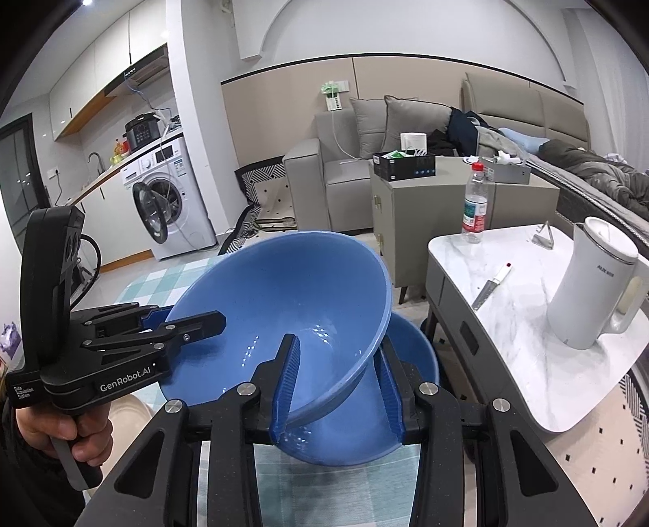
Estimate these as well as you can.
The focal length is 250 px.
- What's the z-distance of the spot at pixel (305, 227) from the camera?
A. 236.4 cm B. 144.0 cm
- B.
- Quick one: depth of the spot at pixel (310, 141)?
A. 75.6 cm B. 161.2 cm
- B.
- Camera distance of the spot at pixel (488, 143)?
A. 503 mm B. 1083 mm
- B.
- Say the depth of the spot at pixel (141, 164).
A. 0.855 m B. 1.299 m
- B.
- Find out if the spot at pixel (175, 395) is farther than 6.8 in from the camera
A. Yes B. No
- B.
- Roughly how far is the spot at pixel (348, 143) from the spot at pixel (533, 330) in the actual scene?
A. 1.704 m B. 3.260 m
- A.
